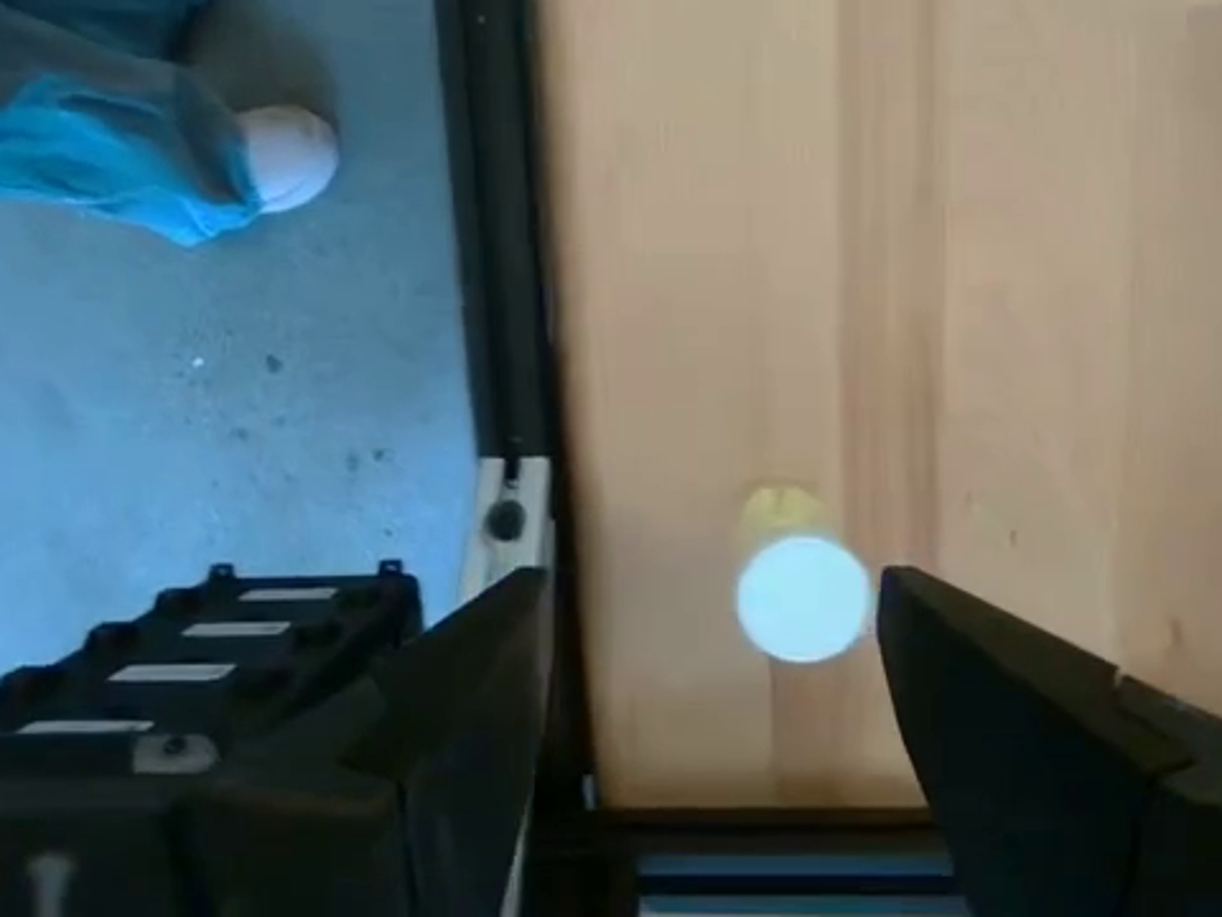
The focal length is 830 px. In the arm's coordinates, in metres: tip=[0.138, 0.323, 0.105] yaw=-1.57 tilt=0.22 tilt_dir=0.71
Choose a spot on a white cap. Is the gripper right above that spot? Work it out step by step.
White cap: at (805, 584)
Spot straight below the gripper: (758, 432)
Gap right in the image ~ 0.011 m
Gap up in the image ~ -0.018 m
Image right, in the arm's axes = (cos(yaw), sin(yaw)) = (cos(-1.57), sin(-1.57)) = (0.001, -1.000)
Image up, in the arm's axes = (-sin(yaw), cos(yaw)) = (1.000, 0.001)
Move = gap right * image right + gap up * image up = 0.011 * (0.001, -1.000) + (-0.018) * (1.000, 0.001) = (-0.018, -0.011) m
Goal = tip + move = (0.138, 0.323) + (-0.018, -0.011) = (0.120, 0.312) m
Distance to move = sqrt((-0.018)**2 + (-0.011)**2) = 0.021 m
Lined up (within 0.02 m)? 0.021 >= 0.02, so no
